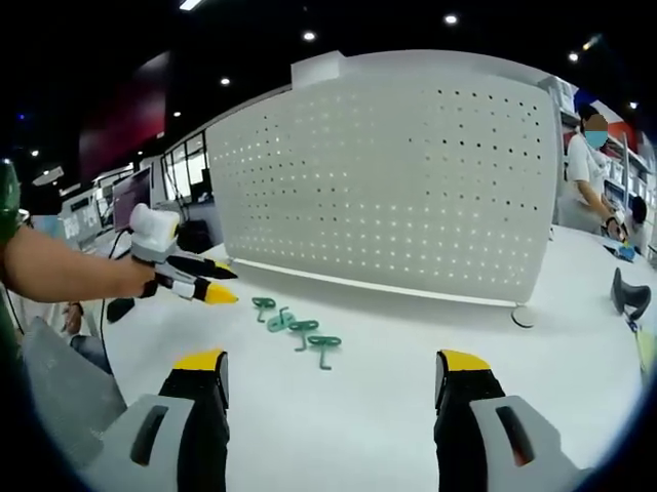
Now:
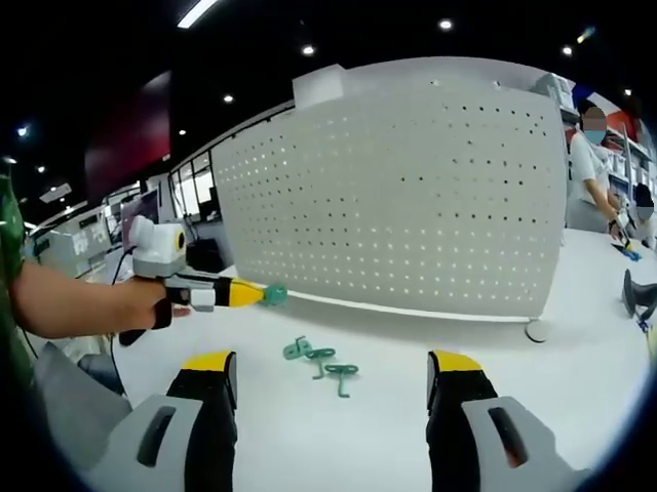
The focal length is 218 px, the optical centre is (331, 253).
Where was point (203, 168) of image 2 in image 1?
[196, 150]
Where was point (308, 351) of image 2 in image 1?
[291, 322]
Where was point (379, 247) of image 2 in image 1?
[368, 224]
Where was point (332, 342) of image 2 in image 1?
[315, 314]
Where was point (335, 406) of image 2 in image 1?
[316, 380]
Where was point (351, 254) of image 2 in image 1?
[340, 231]
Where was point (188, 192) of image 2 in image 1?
[180, 174]
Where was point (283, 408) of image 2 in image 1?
[266, 381]
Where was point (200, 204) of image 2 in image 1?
[192, 186]
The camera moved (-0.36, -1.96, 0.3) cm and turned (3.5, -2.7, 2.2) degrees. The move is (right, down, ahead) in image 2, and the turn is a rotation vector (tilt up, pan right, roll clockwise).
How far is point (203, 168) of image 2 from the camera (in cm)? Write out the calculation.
In image 1: (196, 150)
Lens distortion: too large to triangulate
Depth ≈ 439.5 cm
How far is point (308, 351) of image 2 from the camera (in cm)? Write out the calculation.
In image 1: (291, 322)
Lens distortion: too large to triangulate
Depth ≈ 30.7 cm
